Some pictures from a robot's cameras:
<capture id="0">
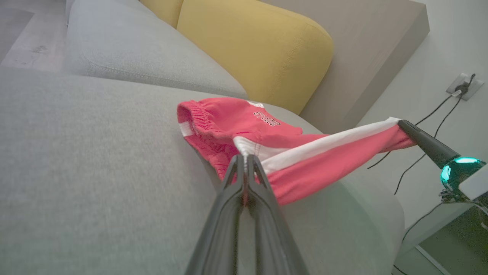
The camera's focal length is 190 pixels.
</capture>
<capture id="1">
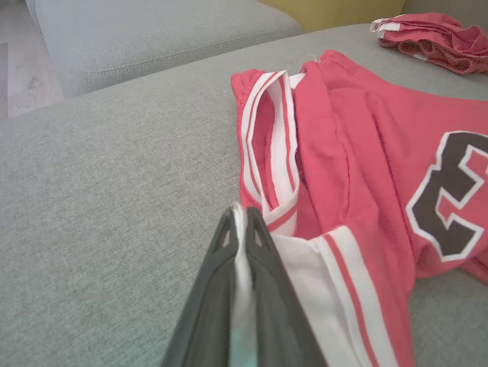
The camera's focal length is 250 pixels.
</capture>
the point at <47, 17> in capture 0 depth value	1.42 metres
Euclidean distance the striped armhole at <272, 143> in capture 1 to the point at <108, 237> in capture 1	0.12 metres
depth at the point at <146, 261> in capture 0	0.13 metres
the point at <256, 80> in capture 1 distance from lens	0.19 metres
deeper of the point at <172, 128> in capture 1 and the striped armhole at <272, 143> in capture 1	the point at <172, 128> in capture 1
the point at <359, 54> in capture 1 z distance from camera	0.35 metres
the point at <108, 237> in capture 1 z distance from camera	0.14 metres
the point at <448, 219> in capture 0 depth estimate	0.62 metres
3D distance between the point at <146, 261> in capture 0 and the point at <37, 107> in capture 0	0.20 metres
